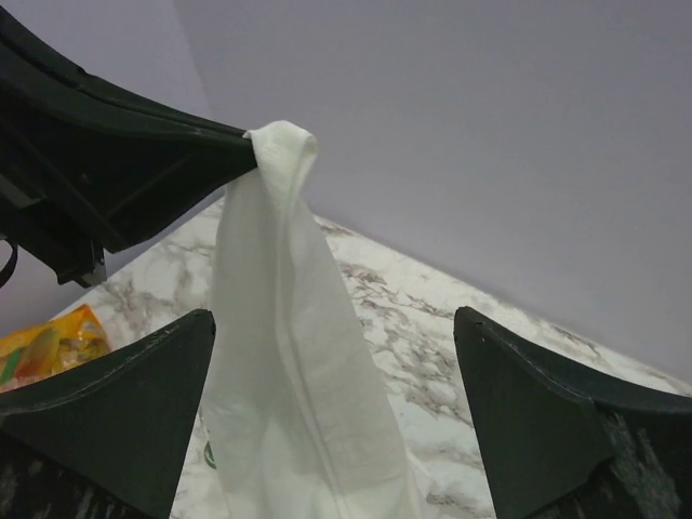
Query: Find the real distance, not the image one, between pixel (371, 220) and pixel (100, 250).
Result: Best guess: 60.5 centimeters.
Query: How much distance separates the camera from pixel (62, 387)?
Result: Close to 8.2 centimeters.
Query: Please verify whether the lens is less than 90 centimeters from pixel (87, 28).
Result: Yes.
